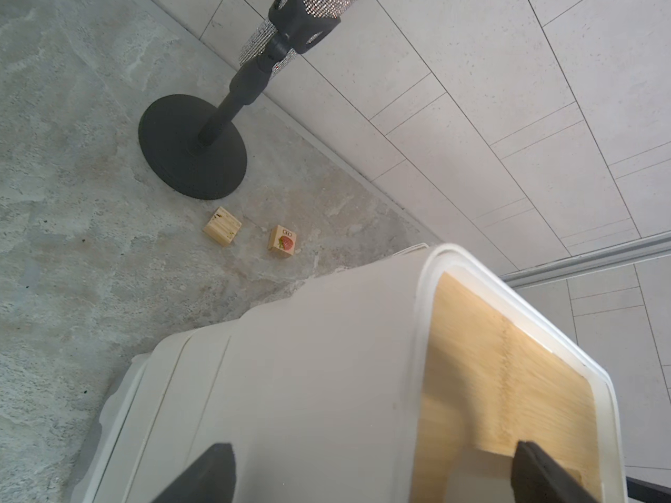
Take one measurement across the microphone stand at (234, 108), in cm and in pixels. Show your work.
Actual size ≈ 22.6 cm
Edges: (159, 177), (333, 17)
Size in the image = √((333 - 159)² + (177 - 17)²) = 236 px
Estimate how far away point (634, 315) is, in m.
0.695
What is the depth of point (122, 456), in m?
0.204
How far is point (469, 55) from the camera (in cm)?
45.0
